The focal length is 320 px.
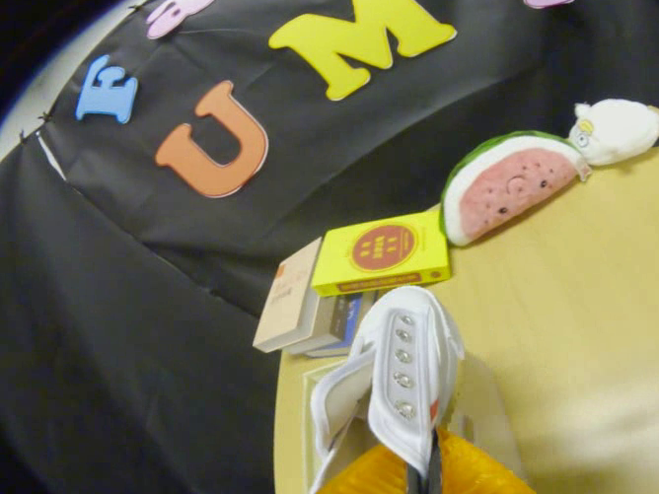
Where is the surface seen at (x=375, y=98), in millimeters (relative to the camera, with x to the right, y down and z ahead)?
(75, -405, 671)

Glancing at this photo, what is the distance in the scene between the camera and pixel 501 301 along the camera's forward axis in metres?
0.418

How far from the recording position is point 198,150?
793 millimetres

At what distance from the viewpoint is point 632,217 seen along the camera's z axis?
0.321 meters

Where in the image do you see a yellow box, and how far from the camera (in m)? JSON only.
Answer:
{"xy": [384, 251], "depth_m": 0.592}

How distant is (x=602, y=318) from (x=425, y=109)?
2.072 ft

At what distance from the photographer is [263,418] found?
926mm

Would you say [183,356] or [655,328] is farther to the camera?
[183,356]

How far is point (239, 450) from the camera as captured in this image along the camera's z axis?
0.807 meters

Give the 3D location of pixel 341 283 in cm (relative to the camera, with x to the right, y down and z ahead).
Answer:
(2.2, 7.7, 58.9)

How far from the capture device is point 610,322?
0.259m

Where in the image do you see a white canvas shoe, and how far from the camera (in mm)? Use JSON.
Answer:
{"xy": [402, 370], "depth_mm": 129}

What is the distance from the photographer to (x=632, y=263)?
0.919 ft

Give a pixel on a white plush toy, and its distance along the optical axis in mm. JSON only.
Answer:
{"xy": [616, 131], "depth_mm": 343}

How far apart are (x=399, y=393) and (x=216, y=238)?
0.916 metres

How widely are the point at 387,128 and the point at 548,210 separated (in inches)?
16.92

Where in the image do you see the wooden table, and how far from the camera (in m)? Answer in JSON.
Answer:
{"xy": [614, 370], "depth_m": 0.218}

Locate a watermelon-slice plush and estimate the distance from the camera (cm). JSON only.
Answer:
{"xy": [507, 184], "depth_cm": 45.8}

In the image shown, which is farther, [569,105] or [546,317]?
[569,105]

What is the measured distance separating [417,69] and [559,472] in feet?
2.860

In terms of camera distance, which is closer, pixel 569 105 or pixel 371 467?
pixel 371 467

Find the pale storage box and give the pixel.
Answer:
[485,409]

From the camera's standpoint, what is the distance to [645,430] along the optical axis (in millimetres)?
138
